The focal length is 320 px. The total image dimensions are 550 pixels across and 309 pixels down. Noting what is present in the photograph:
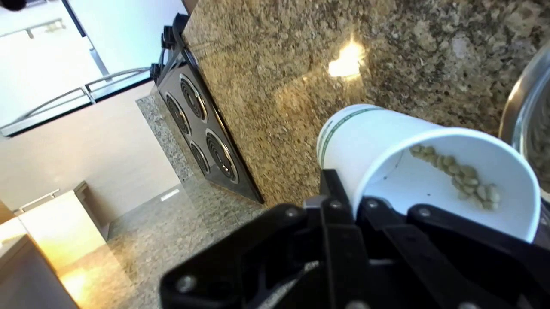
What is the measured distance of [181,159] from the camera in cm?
182.0

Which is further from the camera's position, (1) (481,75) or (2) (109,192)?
(2) (109,192)

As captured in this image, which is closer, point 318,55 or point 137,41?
point 318,55

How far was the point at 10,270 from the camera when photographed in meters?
0.644

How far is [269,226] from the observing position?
0.111m

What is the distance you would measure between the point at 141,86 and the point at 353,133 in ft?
6.321

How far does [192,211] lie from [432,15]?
113.1cm

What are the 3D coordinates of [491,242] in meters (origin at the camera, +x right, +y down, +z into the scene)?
(0.069, 0.028, 0.102)

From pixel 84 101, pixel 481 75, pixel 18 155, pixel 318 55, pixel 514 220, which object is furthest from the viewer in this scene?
pixel 84 101

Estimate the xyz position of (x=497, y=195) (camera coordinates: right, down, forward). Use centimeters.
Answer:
(11.0, 2.0, 15.8)

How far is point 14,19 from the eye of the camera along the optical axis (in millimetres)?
2478

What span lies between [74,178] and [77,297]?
85.9cm

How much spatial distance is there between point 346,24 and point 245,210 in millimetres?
753

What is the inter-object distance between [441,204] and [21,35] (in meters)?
3.263

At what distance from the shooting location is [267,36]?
21.33 inches

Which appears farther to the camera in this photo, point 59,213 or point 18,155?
point 18,155

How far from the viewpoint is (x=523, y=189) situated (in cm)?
14.5

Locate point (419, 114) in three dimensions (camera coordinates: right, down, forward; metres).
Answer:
(0.162, -0.046, 0.360)

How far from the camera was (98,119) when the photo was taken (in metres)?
1.736

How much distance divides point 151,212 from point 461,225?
155.7cm

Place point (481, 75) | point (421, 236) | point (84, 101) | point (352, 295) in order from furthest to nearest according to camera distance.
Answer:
point (84, 101) > point (481, 75) > point (421, 236) > point (352, 295)

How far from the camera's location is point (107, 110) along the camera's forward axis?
176.2 centimetres

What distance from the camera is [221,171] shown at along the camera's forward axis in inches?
48.04
